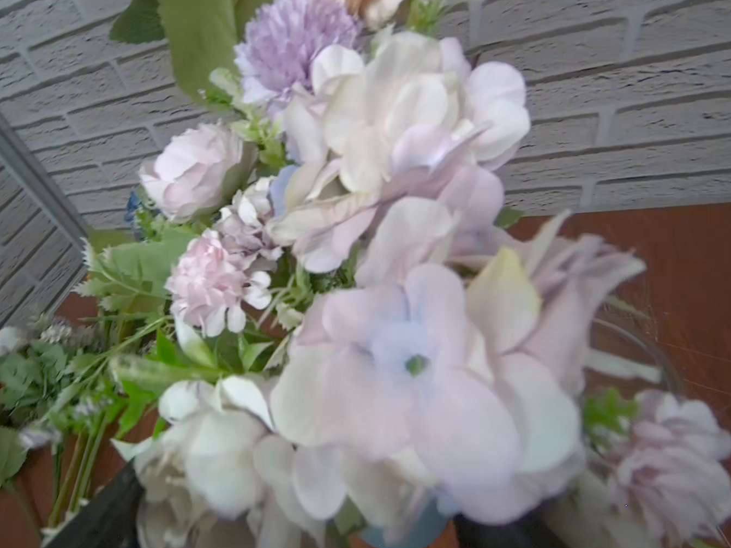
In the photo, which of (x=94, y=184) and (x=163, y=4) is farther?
(x=94, y=184)

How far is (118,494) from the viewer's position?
0.228 feet

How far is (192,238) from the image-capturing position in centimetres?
15.0

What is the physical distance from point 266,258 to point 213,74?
0.303 ft

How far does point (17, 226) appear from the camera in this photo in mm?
595

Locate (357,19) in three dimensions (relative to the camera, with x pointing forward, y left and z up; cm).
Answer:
(14.9, 0.4, 9.7)

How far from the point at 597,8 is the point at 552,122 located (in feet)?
0.367

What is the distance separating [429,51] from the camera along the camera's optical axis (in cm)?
10.3

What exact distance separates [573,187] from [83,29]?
704 mm

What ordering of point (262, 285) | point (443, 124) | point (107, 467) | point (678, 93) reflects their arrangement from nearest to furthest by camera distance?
1. point (443, 124)
2. point (262, 285)
3. point (107, 467)
4. point (678, 93)

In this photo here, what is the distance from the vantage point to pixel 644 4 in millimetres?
411

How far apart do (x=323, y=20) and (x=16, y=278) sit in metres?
0.799

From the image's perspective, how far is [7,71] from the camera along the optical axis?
1.609ft

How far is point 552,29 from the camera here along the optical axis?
42.8 cm

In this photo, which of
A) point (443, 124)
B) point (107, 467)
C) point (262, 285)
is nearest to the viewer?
point (443, 124)

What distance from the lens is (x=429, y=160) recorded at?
10.0 centimetres

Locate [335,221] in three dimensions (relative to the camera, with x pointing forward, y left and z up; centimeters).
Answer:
(10.3, 0.9, 1.4)

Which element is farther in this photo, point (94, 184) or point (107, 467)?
point (94, 184)

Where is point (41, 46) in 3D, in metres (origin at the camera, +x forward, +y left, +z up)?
(0.463, 0.480, 0.318)

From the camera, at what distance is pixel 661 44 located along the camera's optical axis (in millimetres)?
434

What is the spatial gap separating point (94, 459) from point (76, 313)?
0.305 meters

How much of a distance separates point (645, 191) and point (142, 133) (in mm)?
730

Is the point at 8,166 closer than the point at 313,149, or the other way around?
the point at 313,149
